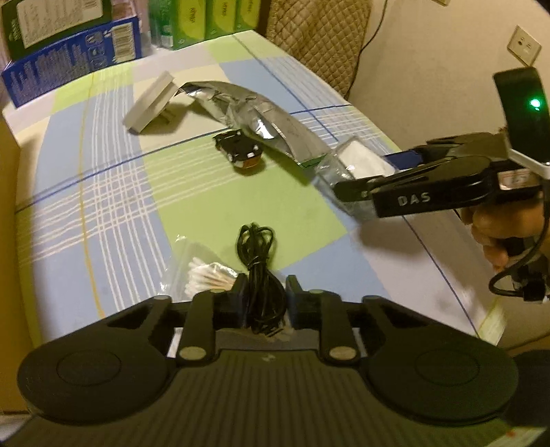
depth of the box @ [358, 162]
No need to be exact. Reply in plain English. Seen from the camera, the box @ [358, 162] lies at a depth of 225 mm.
From the camera's point of view, which is nearer: the small black toy car @ [238, 151] or point [309, 304]? Reply in plain English. The nearer to the camera, of the small black toy car @ [238, 151] and point [309, 304], is point [309, 304].
Say how far the small black toy car @ [238, 151] is from the box @ [358, 162]. No need to be exact. Reply in plain English. The small black toy car @ [238, 151] and the box @ [358, 162] are 113 mm apart.
Where along the depth axis is the checked tablecloth @ [102, 193], counting from the camera? No need to be exact. Reply in plain English. In this image, the depth of the checked tablecloth @ [102, 193] is roughly 215 mm.
Which sits in front relative to the camera, point [298, 148] or point [130, 292]? Reply in plain English. Between point [298, 148] and point [130, 292], the one closer to the camera is point [130, 292].
Which is nearer to the camera, would you say: point [262, 59] or point [168, 176]? Reply in plain English. When point [262, 59] and point [168, 176] are compared by distance to the camera, the closer is point [168, 176].
